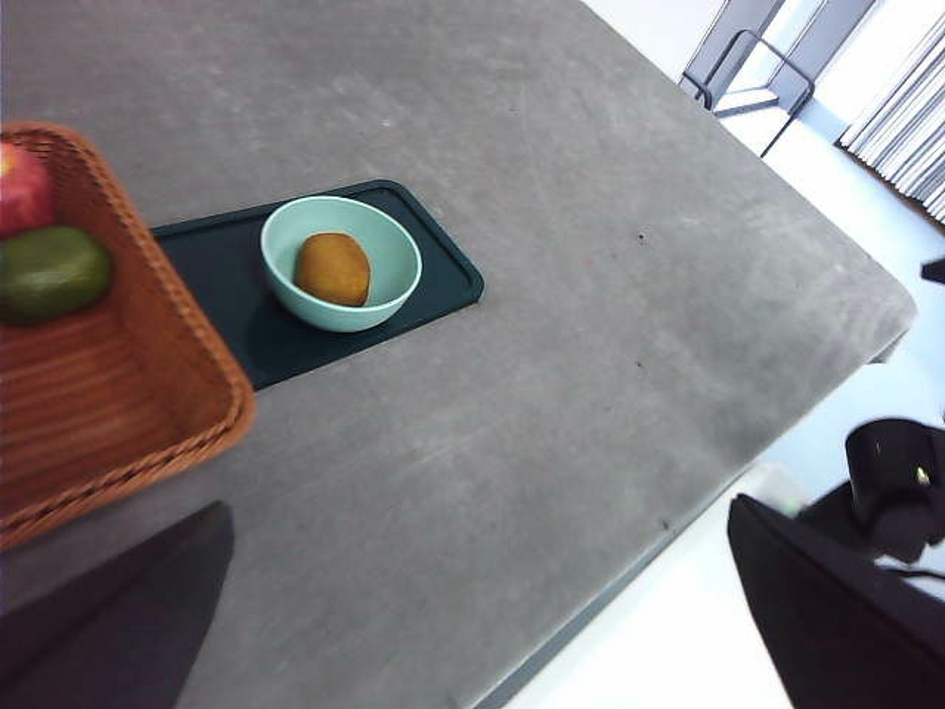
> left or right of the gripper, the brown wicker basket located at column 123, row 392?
left
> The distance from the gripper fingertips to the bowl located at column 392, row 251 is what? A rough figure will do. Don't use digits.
forty-five centimetres
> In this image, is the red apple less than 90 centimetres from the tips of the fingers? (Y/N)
Y
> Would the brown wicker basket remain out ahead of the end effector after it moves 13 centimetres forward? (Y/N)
Y
